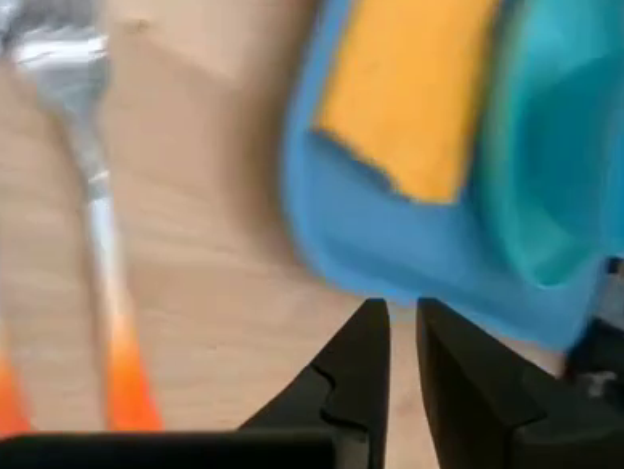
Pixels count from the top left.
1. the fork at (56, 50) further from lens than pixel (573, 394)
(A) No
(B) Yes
(B)
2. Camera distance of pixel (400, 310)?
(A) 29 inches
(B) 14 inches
(B)
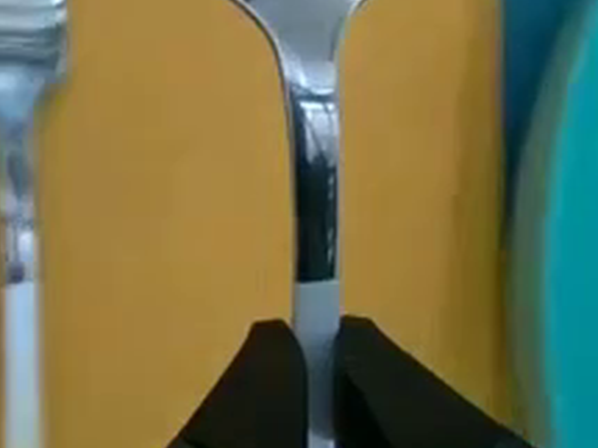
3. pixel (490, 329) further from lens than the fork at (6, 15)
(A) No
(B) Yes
(B)
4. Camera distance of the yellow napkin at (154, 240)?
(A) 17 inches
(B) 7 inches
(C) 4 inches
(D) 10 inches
(B)
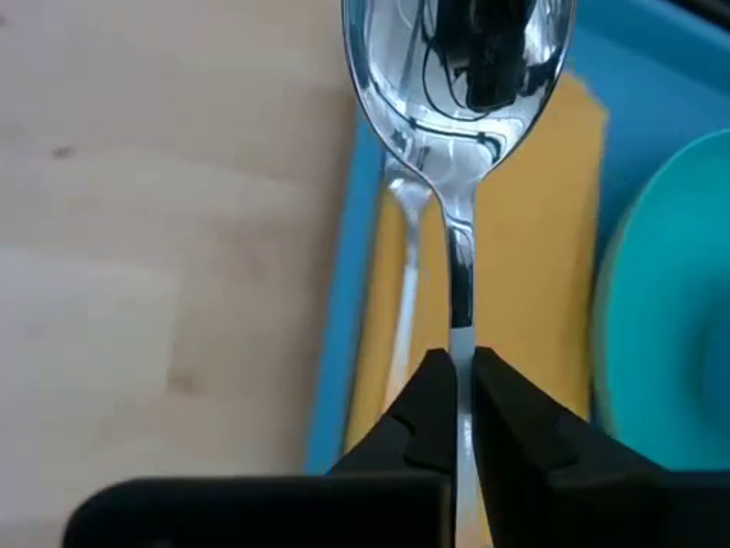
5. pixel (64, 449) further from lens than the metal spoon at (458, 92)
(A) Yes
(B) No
(A)
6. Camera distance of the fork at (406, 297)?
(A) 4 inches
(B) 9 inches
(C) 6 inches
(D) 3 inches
(B)
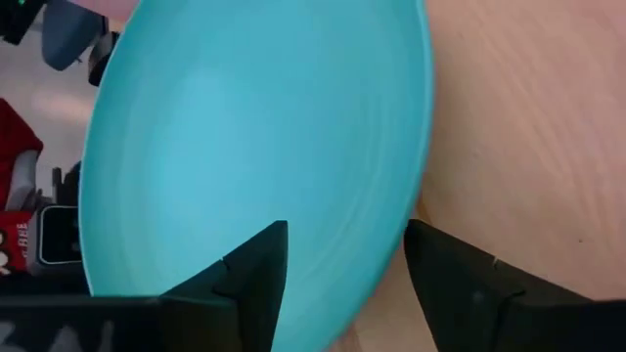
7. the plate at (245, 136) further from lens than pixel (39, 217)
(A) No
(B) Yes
(A)
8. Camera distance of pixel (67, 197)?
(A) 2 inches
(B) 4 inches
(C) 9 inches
(C)
